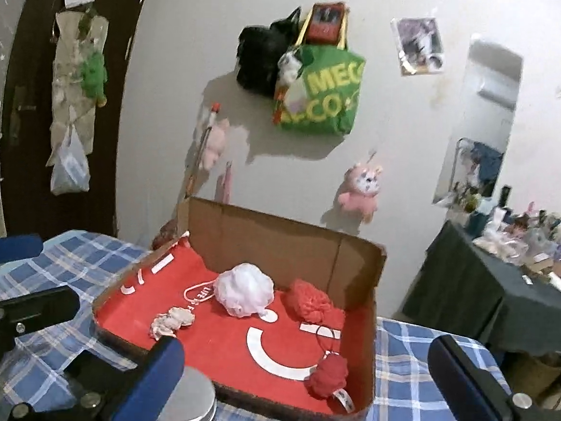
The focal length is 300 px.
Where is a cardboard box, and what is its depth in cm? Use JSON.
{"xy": [345, 265], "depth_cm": 49.4}
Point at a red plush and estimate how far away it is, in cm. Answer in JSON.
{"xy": [308, 302], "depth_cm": 46.0}
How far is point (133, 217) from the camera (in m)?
1.577
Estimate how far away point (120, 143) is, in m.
1.409
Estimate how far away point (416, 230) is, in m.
1.341
